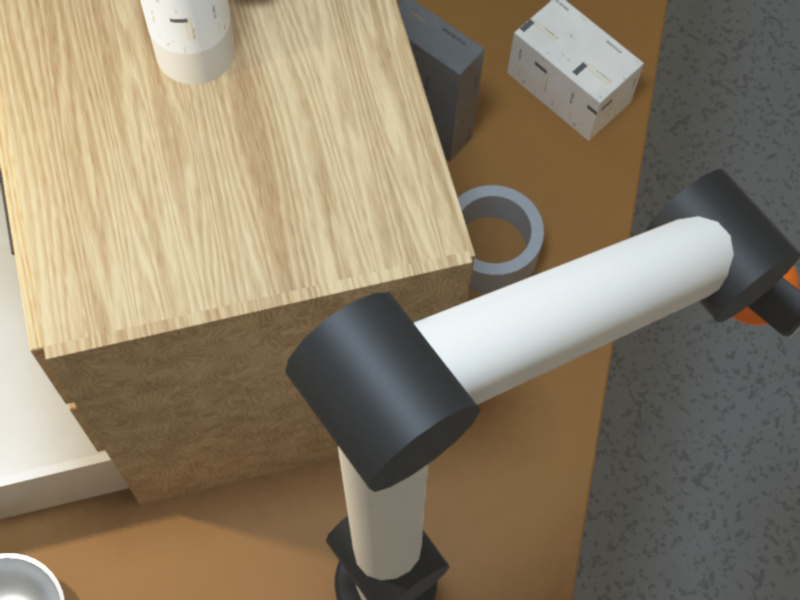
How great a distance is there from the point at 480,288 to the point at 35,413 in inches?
18.01

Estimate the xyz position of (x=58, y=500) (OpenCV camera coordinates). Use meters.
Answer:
(-0.320, 0.188, 1.225)

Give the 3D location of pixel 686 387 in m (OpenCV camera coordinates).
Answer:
(0.507, 0.155, 2.311)

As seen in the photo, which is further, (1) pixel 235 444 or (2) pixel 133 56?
(1) pixel 235 444

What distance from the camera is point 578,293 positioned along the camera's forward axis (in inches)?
30.04

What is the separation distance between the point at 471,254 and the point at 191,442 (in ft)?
1.11

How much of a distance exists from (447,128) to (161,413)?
0.47 meters

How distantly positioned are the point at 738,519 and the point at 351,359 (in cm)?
170.4

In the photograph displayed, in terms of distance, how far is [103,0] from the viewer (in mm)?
1002

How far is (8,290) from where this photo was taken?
4.329ft

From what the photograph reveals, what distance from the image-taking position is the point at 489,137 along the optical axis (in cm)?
141.5

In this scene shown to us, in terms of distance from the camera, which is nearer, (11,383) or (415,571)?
(415,571)

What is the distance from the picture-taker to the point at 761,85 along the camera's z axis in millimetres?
2562

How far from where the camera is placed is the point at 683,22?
8.584ft

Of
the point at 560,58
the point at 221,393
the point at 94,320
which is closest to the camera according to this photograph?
the point at 94,320

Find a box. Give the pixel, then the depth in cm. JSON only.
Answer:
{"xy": [574, 67], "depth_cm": 136.0}

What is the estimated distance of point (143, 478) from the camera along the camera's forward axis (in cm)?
117.8

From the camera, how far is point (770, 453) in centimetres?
226.6
